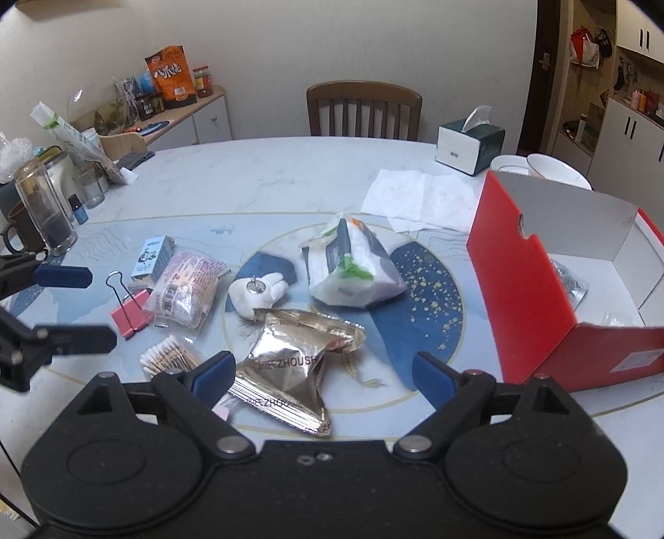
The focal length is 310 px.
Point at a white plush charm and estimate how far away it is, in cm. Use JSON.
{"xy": [257, 294], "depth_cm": 28.5}
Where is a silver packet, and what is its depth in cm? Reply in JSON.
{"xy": [570, 284], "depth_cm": 28.7}
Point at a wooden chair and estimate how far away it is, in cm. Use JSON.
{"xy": [363, 110], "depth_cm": 111.1}
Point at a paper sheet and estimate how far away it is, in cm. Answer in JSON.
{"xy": [419, 199], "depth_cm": 42.9}
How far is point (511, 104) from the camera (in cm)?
97.4
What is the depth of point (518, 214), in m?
0.227
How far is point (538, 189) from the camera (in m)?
0.286
